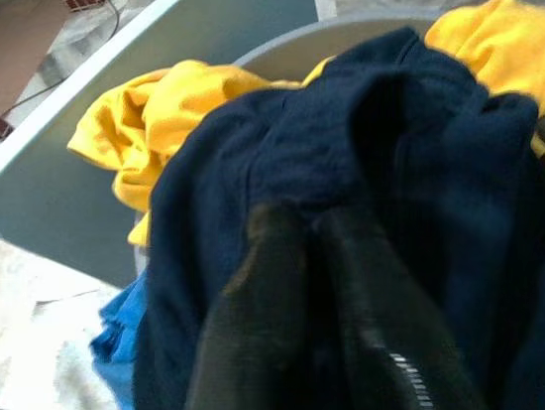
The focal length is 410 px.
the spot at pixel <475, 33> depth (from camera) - 0.285 meters.
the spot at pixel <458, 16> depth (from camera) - 0.294 meters.
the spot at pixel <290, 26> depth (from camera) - 0.403 meters.
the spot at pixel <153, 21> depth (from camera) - 0.307 meters.
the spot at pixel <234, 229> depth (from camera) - 0.124 meters.
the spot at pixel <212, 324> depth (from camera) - 0.064 meters.
